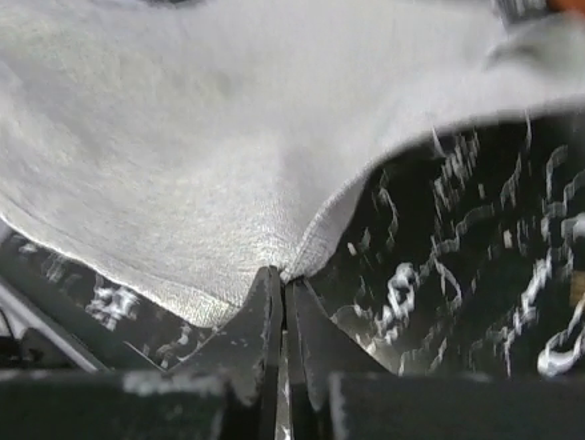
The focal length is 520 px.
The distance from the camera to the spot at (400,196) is 48 cm.
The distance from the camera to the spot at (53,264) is 66 cm.
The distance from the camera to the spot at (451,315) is 43 cm.
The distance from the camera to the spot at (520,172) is 44 cm.
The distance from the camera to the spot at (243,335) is 10 cm.
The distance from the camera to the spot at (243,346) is 9 cm.
